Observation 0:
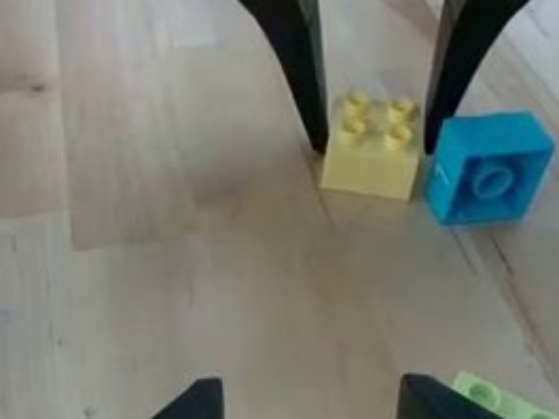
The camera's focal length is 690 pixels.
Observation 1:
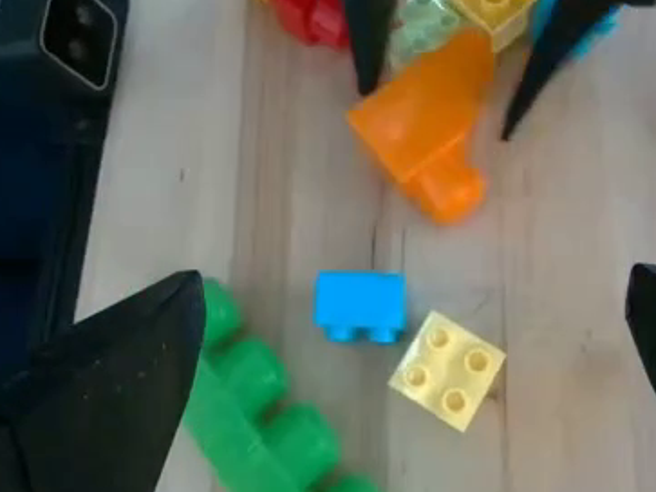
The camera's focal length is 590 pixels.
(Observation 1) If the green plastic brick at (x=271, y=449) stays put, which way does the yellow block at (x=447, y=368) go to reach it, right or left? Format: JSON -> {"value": "left"}
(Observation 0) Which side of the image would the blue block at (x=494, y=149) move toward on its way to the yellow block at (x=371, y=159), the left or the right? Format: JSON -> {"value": "left"}
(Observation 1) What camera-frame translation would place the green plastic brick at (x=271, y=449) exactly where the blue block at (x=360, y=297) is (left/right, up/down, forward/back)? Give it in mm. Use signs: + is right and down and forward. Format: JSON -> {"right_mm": 31, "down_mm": -52, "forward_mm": 8}
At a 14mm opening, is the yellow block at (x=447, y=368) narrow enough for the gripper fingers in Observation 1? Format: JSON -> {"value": false}
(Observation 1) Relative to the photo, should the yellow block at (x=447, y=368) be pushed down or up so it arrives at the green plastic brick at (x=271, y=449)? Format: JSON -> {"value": "down"}
